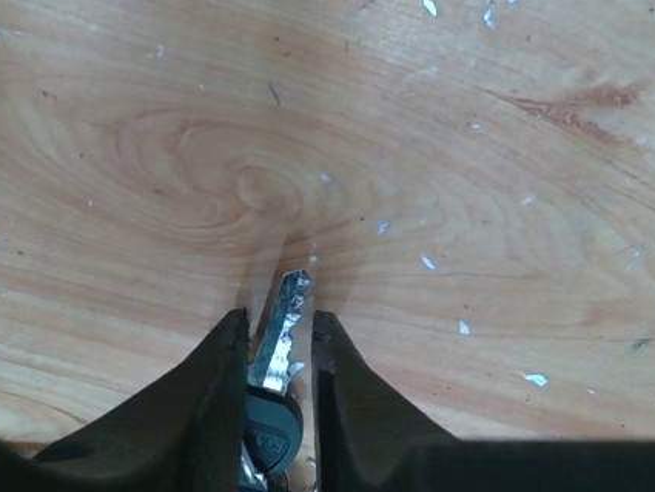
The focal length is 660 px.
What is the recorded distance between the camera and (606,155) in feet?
0.439

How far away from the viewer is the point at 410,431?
0.271 ft

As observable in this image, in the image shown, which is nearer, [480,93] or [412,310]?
[480,93]

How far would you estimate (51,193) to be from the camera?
0.132 m

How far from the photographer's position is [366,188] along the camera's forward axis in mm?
135

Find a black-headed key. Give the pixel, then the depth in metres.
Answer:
(284, 338), 0.152 metres

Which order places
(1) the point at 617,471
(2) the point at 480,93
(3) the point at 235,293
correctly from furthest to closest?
1. (3) the point at 235,293
2. (2) the point at 480,93
3. (1) the point at 617,471

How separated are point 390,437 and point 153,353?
90mm

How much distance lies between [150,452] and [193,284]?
77 mm

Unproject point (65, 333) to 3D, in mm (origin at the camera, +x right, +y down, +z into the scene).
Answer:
(-60, 20, 151)

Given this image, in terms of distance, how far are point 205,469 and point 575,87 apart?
0.095m

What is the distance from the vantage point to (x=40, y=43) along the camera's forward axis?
0.380 feet

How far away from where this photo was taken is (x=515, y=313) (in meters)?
0.155

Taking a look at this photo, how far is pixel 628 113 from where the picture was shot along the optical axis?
129 mm

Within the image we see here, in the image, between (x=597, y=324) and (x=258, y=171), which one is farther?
(x=597, y=324)

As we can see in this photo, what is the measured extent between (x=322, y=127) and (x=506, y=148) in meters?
0.037

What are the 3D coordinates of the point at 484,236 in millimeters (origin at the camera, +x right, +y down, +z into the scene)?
(34, -2, 143)

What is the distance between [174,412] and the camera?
0.087 m
